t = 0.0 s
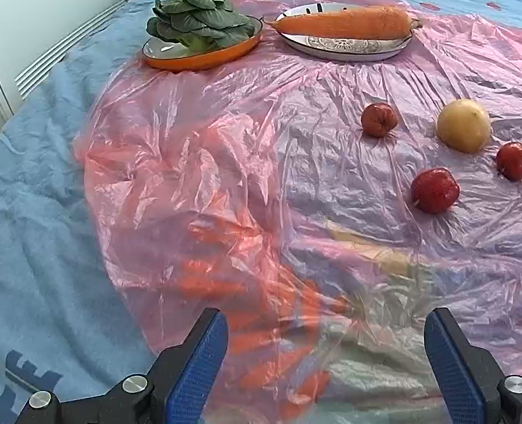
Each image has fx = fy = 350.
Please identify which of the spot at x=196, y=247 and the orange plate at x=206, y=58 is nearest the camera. The spot at x=196, y=247
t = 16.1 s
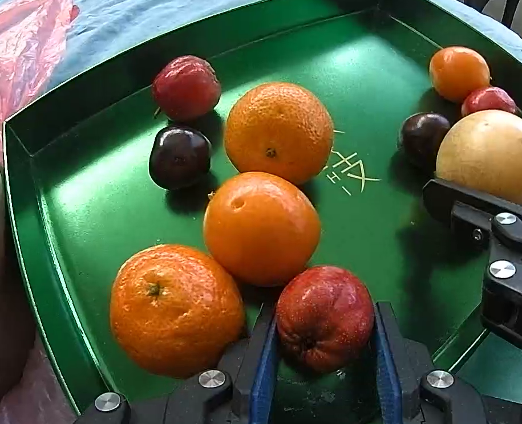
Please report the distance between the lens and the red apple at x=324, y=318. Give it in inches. 3.8 in
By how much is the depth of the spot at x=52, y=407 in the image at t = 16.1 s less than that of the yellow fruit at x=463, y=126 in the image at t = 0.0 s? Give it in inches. 6.1 in
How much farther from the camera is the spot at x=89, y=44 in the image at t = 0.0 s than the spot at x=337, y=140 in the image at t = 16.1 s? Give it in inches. 14.5 in
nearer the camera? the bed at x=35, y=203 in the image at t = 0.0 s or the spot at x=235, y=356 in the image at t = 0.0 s The spot at x=235, y=356 in the image at t = 0.0 s
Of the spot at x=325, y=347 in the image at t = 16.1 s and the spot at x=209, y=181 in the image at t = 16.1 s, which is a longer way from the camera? The spot at x=209, y=181 in the image at t = 16.1 s
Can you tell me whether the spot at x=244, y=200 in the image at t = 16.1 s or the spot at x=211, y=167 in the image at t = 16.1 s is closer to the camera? The spot at x=244, y=200 in the image at t = 16.1 s
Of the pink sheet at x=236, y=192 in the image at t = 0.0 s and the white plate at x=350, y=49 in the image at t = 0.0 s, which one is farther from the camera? The white plate
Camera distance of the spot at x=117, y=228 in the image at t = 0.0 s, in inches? 8.9 in
